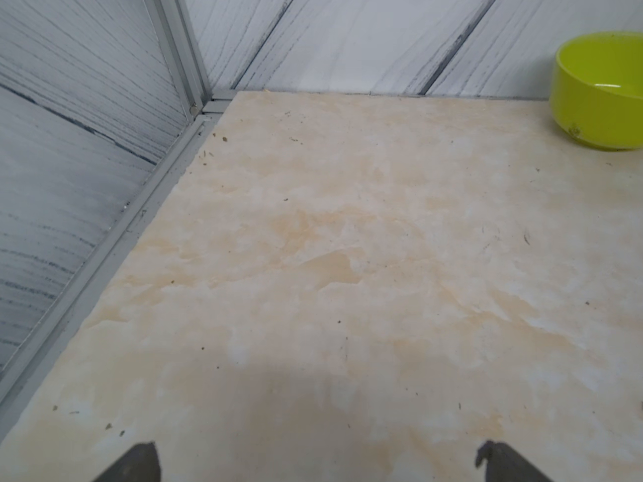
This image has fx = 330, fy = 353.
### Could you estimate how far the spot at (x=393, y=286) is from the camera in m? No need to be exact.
0.21 m

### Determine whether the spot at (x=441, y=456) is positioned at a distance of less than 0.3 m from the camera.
yep

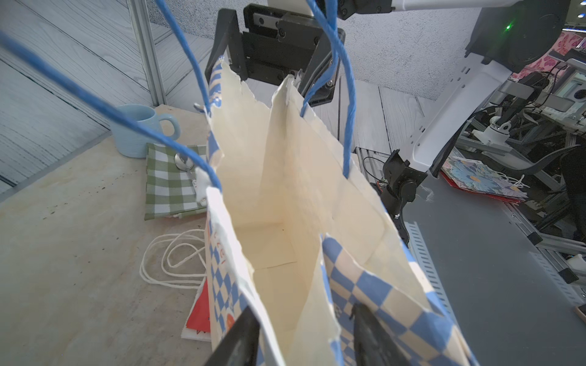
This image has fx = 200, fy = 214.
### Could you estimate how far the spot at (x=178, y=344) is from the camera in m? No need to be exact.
0.26 m

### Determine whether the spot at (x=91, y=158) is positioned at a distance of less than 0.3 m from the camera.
nope

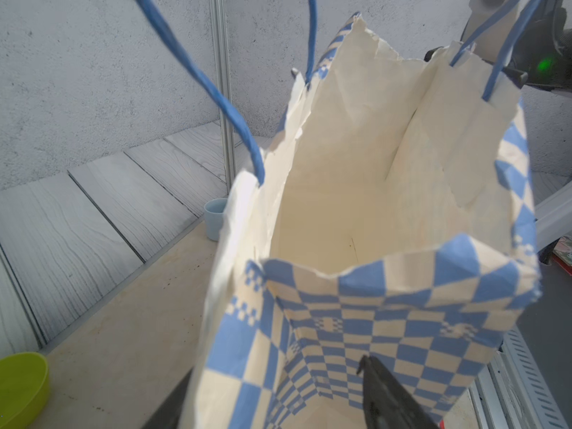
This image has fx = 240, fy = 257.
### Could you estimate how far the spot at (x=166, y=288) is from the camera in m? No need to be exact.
0.51 m

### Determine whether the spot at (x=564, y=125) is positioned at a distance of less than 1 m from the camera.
yep

